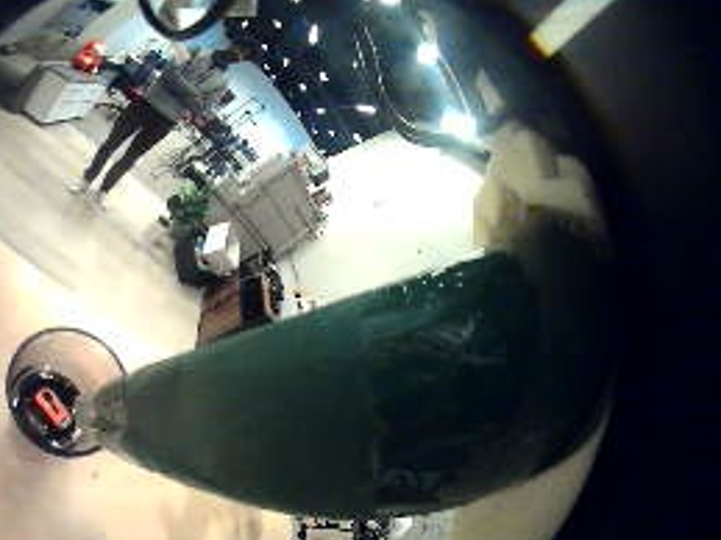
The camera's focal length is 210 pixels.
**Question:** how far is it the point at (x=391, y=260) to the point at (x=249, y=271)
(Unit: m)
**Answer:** 1.2 m.

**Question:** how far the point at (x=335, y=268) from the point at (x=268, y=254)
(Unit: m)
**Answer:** 0.6 m.

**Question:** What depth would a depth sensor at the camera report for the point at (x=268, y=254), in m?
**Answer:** 1.8 m.

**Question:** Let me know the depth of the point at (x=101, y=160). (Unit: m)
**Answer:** 0.7 m.

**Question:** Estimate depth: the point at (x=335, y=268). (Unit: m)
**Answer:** 2.0 m.

